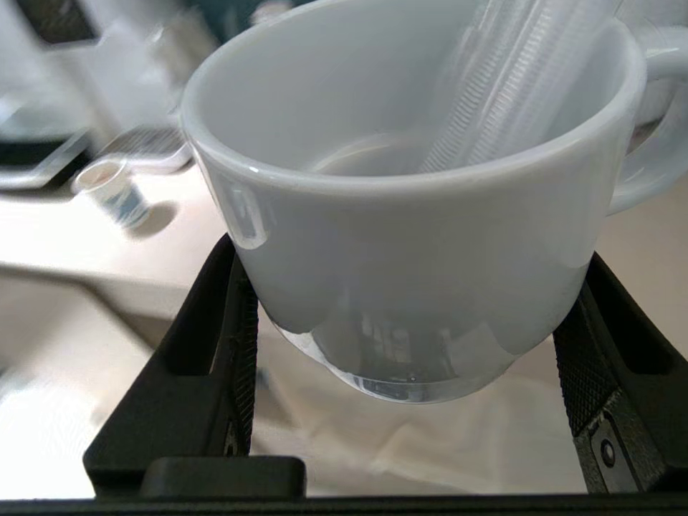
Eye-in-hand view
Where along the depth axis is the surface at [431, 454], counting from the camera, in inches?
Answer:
around 33.4 inches
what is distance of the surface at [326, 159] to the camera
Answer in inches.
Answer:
around 5.0 inches
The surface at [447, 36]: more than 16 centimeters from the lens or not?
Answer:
nope
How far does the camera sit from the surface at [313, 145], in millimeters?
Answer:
around 124 millimeters
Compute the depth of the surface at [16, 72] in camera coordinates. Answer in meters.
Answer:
around 0.800 meters
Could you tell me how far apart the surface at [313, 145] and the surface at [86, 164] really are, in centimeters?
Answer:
around 90.6 centimeters
